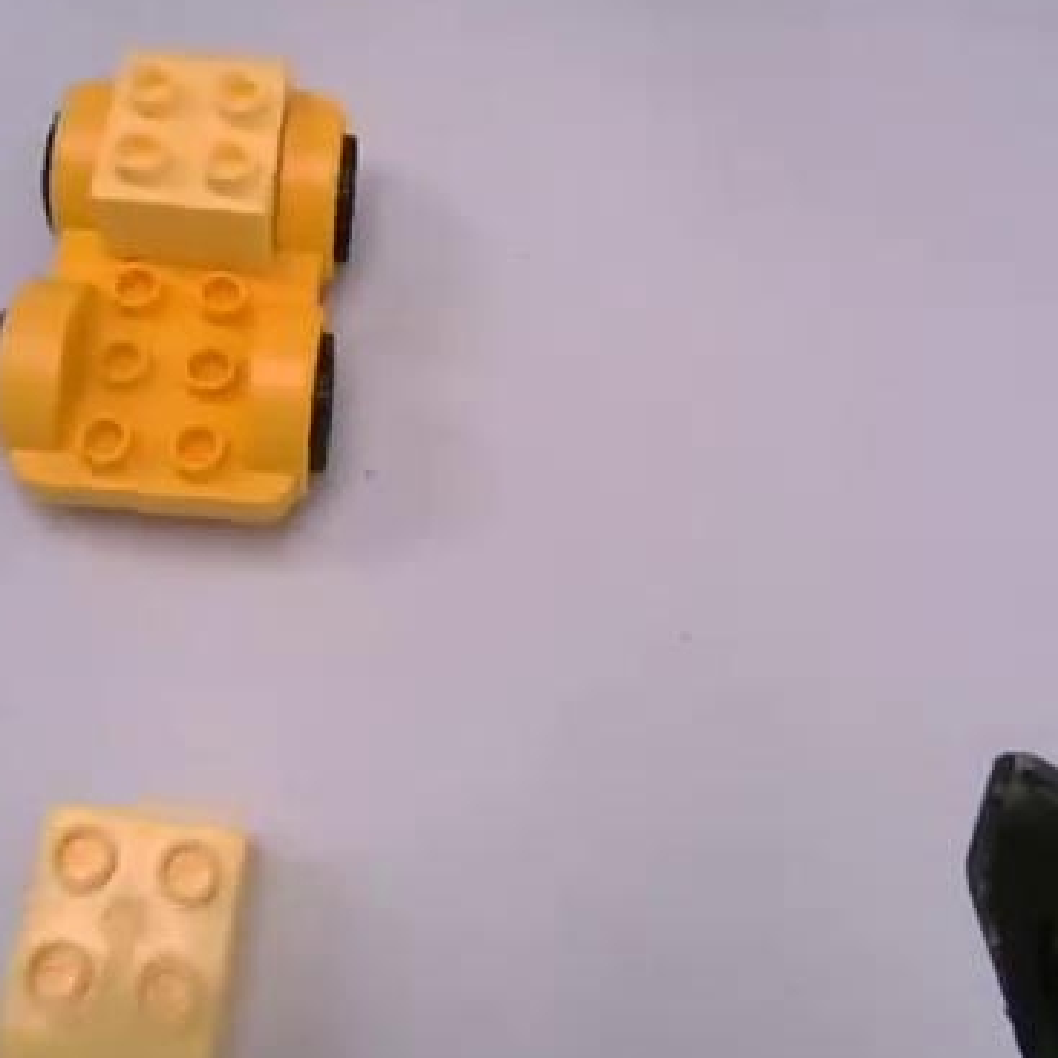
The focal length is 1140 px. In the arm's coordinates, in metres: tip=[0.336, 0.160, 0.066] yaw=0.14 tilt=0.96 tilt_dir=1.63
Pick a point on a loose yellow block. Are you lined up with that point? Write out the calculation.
Loose yellow block: pixel (119, 958)
Going straight down, the gripper lands at: (359, 926)
Offset right in the picture ≈ -0.036 m
Offset up in the picture ≈ -0.006 m
Picture right, in the arm's axes = (cos(yaw), sin(yaw)) = (cos(0.14), sin(0.14)) = (0.990, 0.140)
Picture up, in the arm's axes = (-sin(yaw), cos(yaw)) = (-0.140, 0.990)
Move = offset right · picture right + offset up · picture up = -0.036 · (0.990, 0.140) + (-0.006) · (-0.140, 0.990) = (-0.035, -0.011) m
Goal = tip + move = (0.336, 0.160) + (-0.035, -0.011) = (0.301, 0.149) m
Distance to move = √((-0.035)² + (-0.011)²) = 0.037 m
Lined up (within 0.02 m)? 0.037 ≥ 0.02, so no
